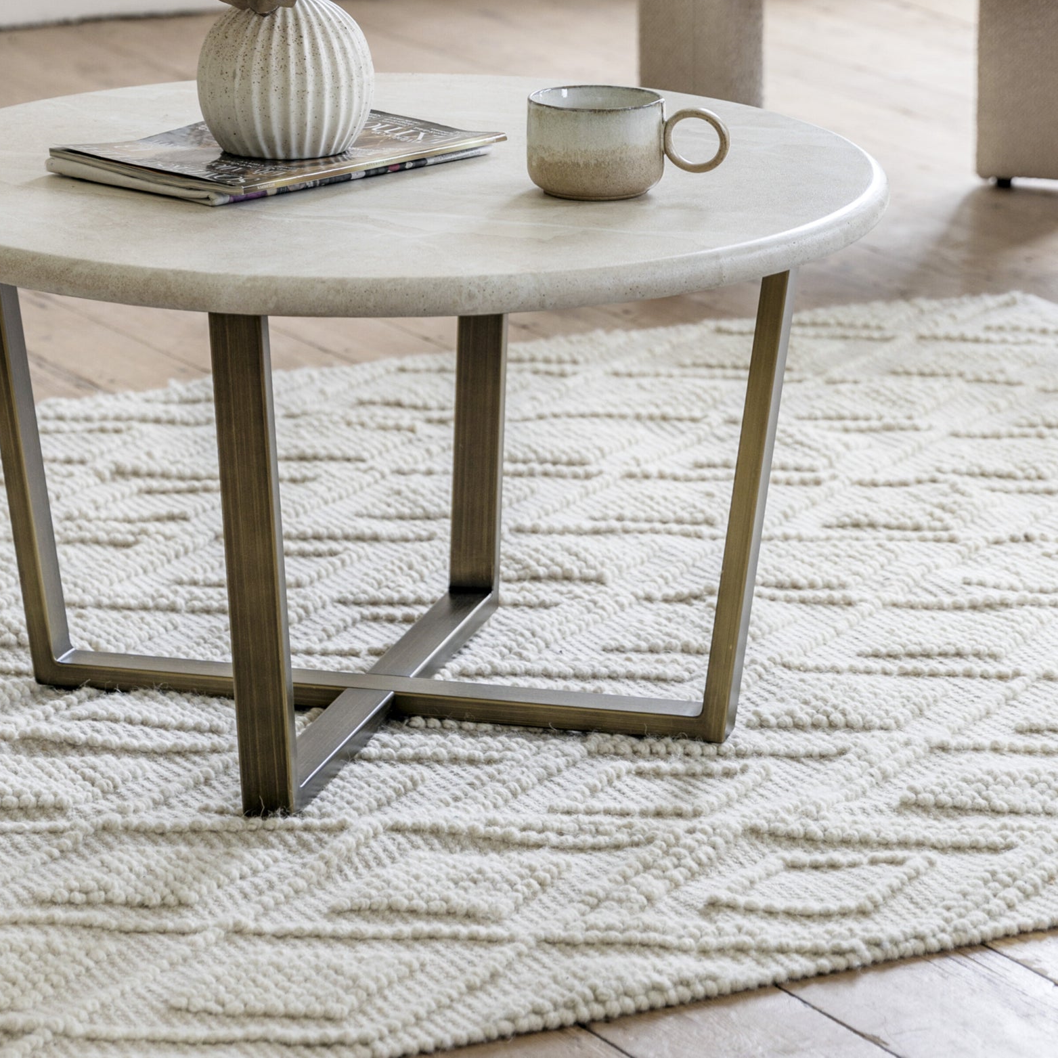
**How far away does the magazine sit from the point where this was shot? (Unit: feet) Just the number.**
6.3

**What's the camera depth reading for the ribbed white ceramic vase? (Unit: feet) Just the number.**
6.4

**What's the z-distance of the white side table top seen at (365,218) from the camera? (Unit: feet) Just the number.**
6.2

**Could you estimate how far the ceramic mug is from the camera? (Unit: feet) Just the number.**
6.2

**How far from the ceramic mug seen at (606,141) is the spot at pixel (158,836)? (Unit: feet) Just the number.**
1.9

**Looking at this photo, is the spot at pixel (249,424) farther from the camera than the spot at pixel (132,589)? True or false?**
False.

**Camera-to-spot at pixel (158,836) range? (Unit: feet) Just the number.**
6.5

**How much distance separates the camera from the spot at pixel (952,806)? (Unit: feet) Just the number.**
6.6

